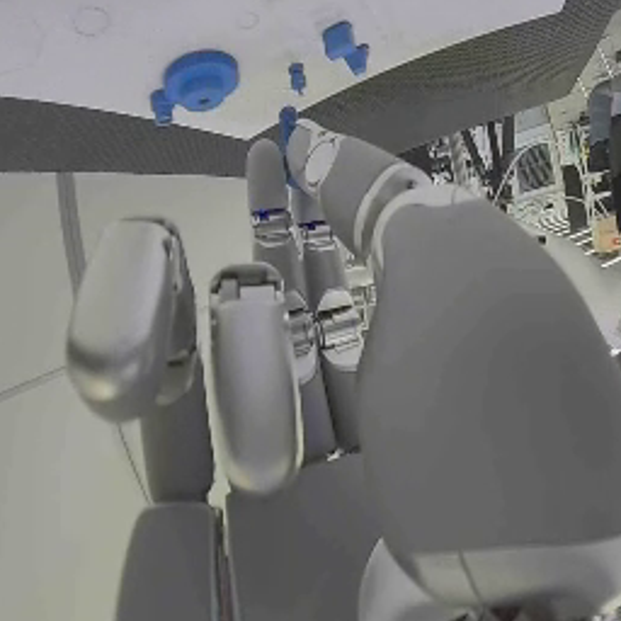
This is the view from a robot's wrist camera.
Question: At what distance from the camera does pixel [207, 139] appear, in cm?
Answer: Roughly 37.4cm

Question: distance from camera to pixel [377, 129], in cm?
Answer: Roughly 48.7cm

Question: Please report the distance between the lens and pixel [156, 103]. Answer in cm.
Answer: Roughly 23.7cm

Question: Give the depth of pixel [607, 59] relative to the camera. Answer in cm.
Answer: Roughly 131.6cm

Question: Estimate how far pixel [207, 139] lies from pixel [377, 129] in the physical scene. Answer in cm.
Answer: Roughly 27.0cm

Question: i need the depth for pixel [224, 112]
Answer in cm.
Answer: Roughly 30.9cm

